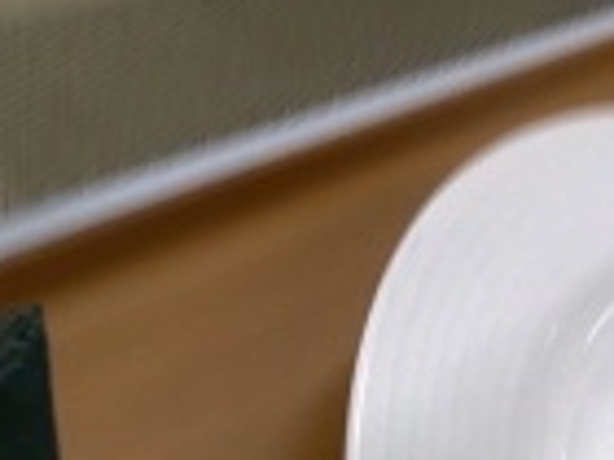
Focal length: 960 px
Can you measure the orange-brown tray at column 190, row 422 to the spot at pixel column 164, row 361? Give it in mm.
13

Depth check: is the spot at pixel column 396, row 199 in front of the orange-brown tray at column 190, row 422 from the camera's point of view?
no

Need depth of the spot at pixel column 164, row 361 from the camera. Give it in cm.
17.0

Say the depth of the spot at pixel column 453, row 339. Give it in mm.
152

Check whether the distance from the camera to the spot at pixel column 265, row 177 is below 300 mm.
yes

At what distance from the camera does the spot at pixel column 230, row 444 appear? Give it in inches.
6.4

